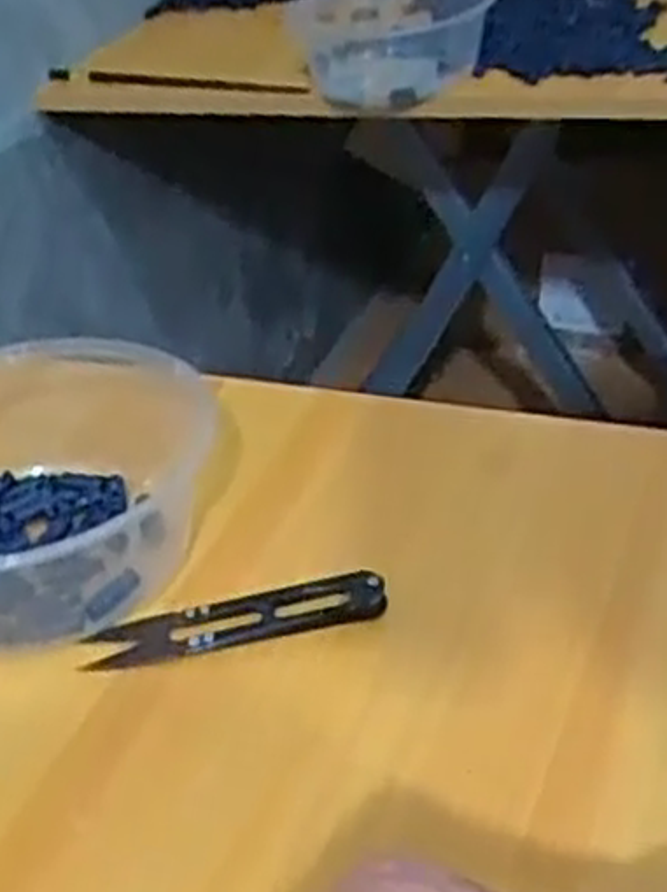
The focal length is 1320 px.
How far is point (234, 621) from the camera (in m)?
0.440
